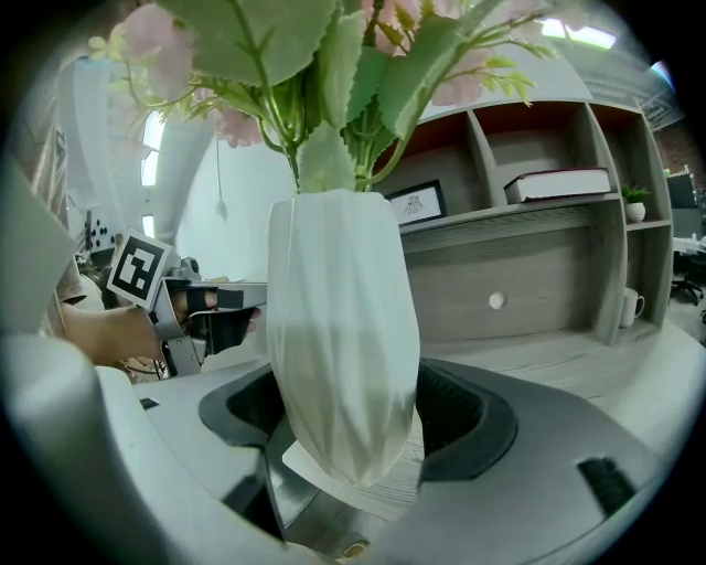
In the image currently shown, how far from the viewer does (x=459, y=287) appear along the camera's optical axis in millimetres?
411

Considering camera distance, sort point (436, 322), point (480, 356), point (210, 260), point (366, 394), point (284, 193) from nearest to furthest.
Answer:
point (366, 394), point (480, 356), point (436, 322), point (284, 193), point (210, 260)

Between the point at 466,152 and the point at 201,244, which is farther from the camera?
the point at 201,244

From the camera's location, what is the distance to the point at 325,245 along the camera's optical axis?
0.060 m

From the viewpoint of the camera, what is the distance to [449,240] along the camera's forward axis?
0.391m

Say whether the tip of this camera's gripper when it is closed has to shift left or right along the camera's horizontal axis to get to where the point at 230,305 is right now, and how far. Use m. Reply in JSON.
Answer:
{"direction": "left", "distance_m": 0.132}

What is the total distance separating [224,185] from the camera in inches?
37.45

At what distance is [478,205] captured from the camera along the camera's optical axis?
1.101 feet

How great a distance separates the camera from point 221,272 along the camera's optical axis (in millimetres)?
1241

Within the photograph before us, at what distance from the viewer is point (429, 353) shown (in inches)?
16.93

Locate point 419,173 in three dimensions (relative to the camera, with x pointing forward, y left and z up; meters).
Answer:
(0.390, -0.179, 0.287)

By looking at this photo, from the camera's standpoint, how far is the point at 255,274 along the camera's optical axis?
0.935 meters

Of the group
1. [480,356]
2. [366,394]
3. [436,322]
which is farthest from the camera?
[436,322]

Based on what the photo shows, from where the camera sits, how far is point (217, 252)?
1197 millimetres

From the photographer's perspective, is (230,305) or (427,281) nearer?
(230,305)

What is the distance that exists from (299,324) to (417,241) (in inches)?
17.26

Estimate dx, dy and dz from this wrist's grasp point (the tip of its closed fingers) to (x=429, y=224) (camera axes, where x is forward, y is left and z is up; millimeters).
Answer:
(196, -156, 162)

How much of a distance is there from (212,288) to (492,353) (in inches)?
22.83

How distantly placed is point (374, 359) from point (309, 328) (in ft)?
0.090

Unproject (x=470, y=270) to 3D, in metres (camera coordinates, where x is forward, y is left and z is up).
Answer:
(0.388, -0.309, 0.024)

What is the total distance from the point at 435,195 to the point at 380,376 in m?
0.451

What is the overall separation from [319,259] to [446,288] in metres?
0.459

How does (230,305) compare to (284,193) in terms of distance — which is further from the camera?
(284,193)

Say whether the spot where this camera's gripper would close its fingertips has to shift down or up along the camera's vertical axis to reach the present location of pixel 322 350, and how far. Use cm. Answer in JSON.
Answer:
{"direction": "up", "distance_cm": 2.7}

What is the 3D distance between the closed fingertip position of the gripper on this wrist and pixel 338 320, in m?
0.061

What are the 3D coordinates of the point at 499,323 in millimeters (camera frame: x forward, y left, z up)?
(372, -408, -123)
